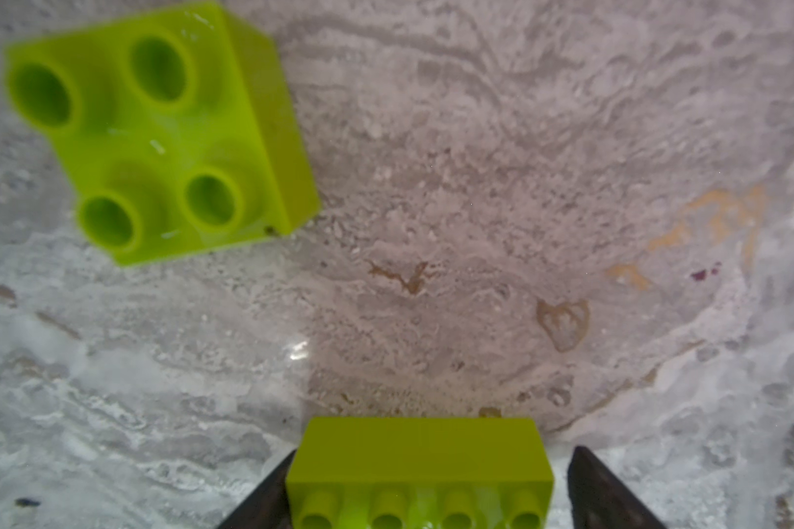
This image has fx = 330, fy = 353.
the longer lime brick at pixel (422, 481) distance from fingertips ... 0.019 meters
